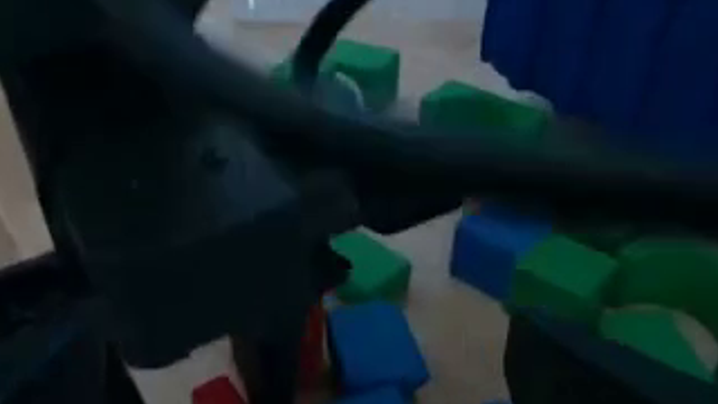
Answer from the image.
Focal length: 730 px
Given the spot at column 339, row 331 and the spot at column 375, row 86, the farther one from the lens is the spot at column 375, row 86.
By my estimate, the spot at column 348, row 375 is 26.5 cm from the camera.
The camera sees the spot at column 696, row 72 at a depth of 31.5 cm.
Out of the spot at column 133, row 310 and the spot at column 135, row 129, closest to the camera is the spot at column 133, row 310.
